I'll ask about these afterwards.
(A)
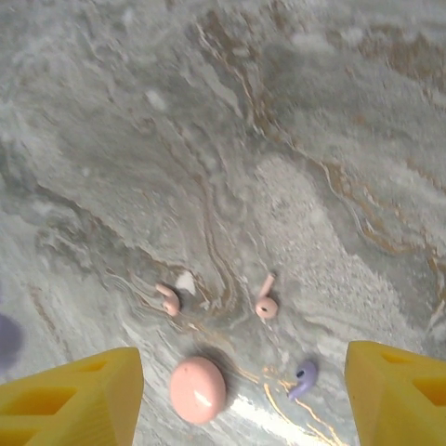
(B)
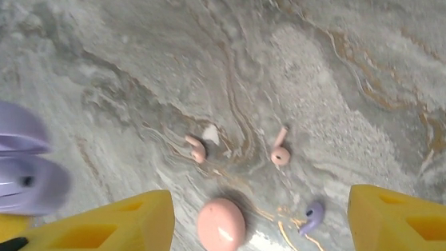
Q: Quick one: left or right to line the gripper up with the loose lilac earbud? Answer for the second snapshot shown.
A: right
